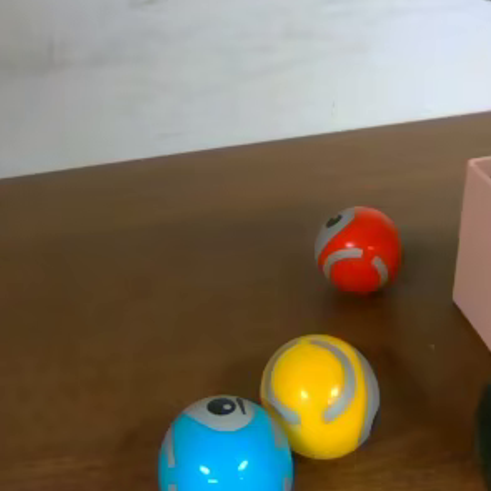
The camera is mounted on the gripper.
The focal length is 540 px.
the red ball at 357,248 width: 5.4 cm.
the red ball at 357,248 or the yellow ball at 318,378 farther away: The red ball.
